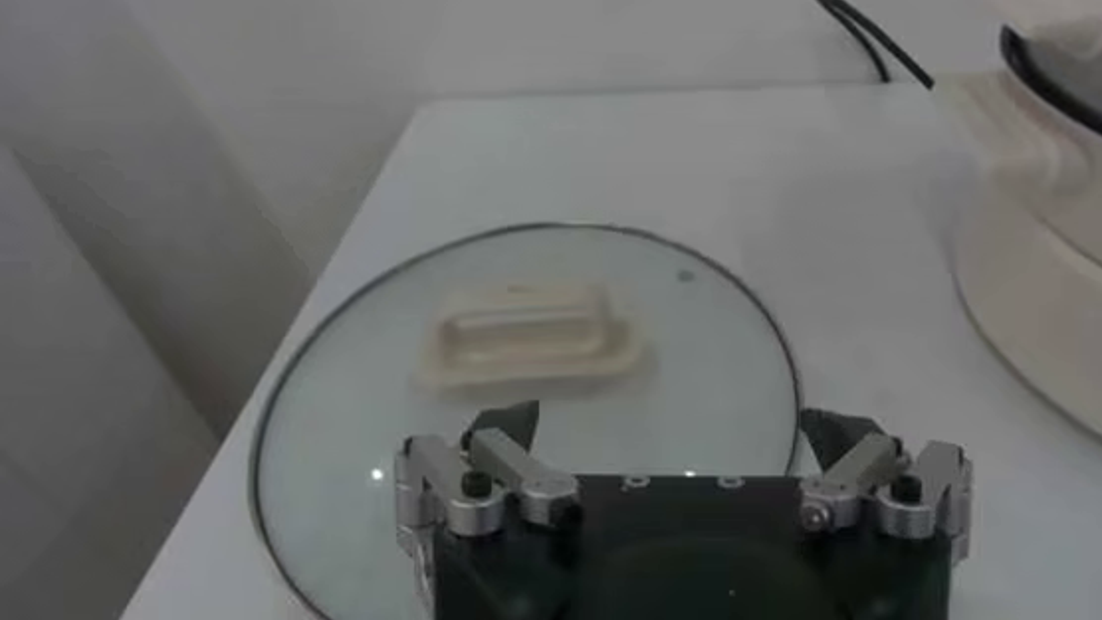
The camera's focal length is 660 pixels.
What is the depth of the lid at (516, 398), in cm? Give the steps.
Actual size ~ 27.9 cm
Endpoints: (252, 505), (758, 301)
Apparent size = sqrt((758 - 252)**2 + (505 - 301)**2) = 546 px
Depth = focal length * actual size / apparent size = 660 * 27.9 / 546 = 33.7 cm
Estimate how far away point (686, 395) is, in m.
0.337
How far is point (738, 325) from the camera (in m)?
0.373
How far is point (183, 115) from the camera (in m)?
0.611
